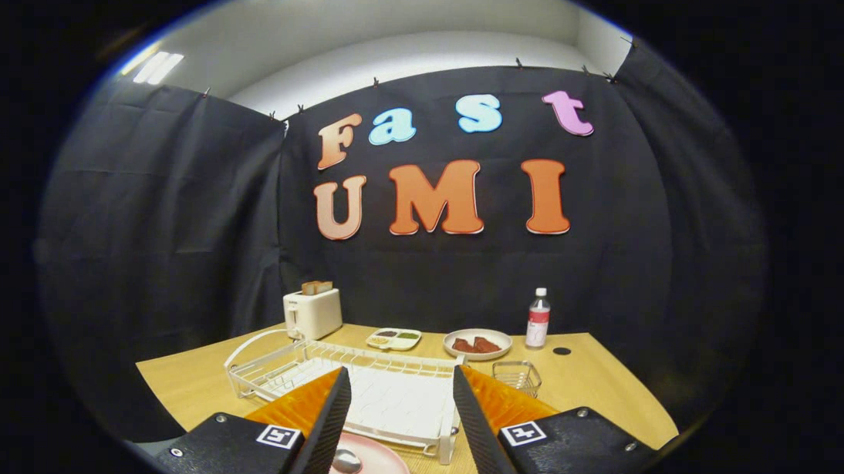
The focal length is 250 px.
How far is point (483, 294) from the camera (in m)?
0.783
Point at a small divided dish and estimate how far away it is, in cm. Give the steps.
Location: (393, 338)
Edges: (367, 338), (420, 341)
Span in the image = √((420 - 367)² + (341 - 338)²) = 53 px
Real span ≈ 15.2 cm
Depth = focal length × real span / span in the image = 250 × 15.2 / 53 = 71.7 cm
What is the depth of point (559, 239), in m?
0.683
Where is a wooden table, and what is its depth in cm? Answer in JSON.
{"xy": [592, 388], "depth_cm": 32.3}
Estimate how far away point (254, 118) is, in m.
1.020
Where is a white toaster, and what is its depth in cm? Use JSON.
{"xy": [312, 313], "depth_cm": 68.5}
